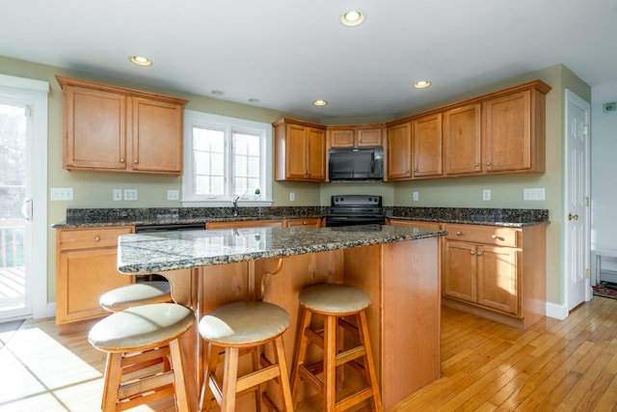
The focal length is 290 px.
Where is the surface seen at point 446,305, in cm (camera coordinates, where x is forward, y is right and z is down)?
(312, 148, 106)

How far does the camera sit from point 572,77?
2.89m

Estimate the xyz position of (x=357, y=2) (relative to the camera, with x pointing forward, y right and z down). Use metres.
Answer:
(1.89, 0.32, -1.32)

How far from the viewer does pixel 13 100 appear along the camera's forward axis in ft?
8.68

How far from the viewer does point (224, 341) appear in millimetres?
1016

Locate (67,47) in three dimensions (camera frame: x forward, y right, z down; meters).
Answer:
(2.45, -2.04, -1.33)

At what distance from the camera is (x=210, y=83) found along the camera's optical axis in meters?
3.20

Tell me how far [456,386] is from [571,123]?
276cm

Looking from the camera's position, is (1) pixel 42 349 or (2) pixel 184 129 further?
(2) pixel 184 129

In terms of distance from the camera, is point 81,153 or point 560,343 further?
point 81,153

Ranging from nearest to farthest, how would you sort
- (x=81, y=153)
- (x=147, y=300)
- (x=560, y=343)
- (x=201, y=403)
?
(x=201, y=403)
(x=147, y=300)
(x=560, y=343)
(x=81, y=153)

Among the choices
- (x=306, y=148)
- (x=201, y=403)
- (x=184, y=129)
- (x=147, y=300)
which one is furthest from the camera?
(x=306, y=148)

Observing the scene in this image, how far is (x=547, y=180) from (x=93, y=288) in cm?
423

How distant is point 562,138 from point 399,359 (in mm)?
2653

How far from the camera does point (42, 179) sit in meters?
2.72

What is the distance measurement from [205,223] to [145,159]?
0.89m

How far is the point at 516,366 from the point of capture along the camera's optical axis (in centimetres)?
192

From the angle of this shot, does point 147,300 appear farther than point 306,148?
No

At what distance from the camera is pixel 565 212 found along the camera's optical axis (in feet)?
8.87

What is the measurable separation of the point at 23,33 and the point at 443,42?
3309mm

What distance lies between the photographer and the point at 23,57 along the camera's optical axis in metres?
2.62

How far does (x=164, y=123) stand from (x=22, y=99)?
1179mm

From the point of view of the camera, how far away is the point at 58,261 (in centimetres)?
233
